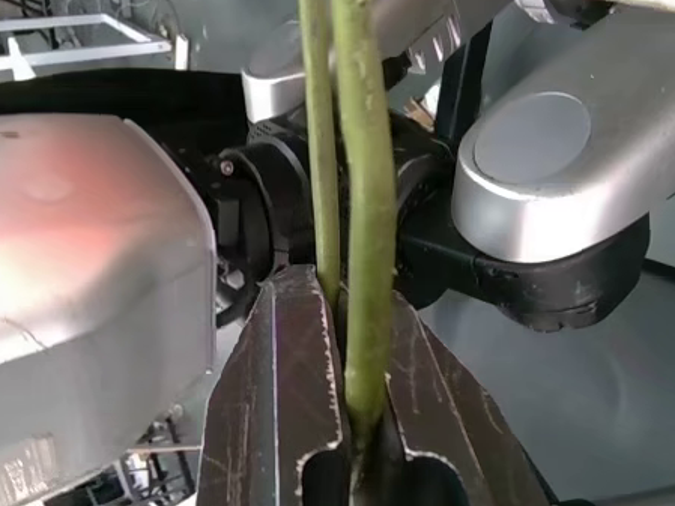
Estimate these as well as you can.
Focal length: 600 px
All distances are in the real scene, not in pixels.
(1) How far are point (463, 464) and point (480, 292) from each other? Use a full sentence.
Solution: In the real scene, point (463, 464) and point (480, 292) are separated by 0.266 m, point to point.
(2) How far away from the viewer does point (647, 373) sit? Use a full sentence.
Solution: Point (647, 373) has a depth from the camera of 0.562 m.
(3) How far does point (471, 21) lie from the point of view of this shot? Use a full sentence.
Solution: The z-distance from the camera to point (471, 21) is 0.504 m.
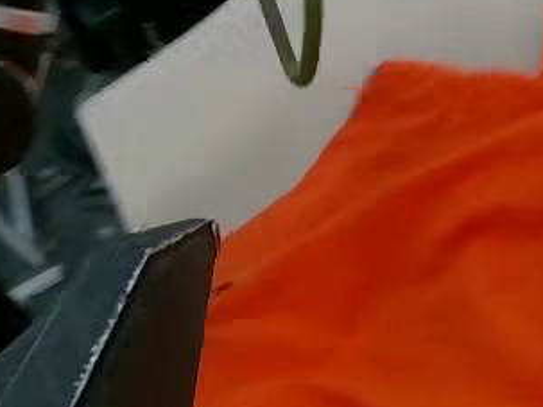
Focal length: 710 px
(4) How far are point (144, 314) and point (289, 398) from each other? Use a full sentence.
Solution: In the real scene, point (144, 314) and point (289, 398) are separated by 0.206 m, point to point.
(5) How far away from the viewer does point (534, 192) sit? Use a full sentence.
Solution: Point (534, 192) has a depth from the camera of 0.269 m.
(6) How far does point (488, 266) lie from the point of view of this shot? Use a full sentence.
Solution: The z-distance from the camera to point (488, 266) is 0.264 m.
